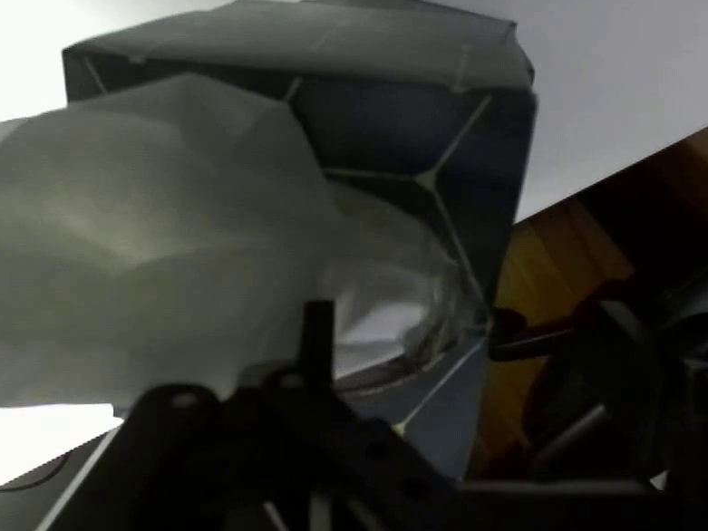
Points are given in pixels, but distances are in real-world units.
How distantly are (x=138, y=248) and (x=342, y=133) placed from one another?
0.185ft

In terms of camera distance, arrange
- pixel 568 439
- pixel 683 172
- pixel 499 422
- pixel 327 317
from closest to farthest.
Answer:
pixel 327 317, pixel 568 439, pixel 683 172, pixel 499 422

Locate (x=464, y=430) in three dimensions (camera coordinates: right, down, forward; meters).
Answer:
(0.033, 0.049, 0.199)

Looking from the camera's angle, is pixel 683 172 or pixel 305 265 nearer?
pixel 305 265

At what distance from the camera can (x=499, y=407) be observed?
131.8 cm

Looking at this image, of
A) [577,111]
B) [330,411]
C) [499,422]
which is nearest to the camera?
[330,411]

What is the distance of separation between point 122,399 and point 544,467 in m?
0.55

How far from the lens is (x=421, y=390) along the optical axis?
0.18 m

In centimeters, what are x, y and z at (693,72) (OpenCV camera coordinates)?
(18.9, -10.8, 37.7)

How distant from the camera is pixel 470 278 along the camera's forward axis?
17.5 cm

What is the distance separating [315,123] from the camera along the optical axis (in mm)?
164

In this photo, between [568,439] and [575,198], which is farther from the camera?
[575,198]

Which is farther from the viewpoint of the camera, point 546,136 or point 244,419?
point 546,136

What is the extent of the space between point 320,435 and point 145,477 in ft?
0.08

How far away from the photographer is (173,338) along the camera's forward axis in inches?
5.65

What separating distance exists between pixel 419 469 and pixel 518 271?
45.95 inches

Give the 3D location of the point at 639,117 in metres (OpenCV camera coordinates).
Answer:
(0.166, -0.086, 0.392)

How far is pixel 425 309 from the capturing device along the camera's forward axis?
166 mm

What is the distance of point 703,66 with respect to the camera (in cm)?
37.5

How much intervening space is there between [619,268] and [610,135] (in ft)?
2.74

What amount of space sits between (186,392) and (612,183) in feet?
3.60

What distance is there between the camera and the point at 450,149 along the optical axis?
0.16m

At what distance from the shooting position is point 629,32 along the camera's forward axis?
373 millimetres
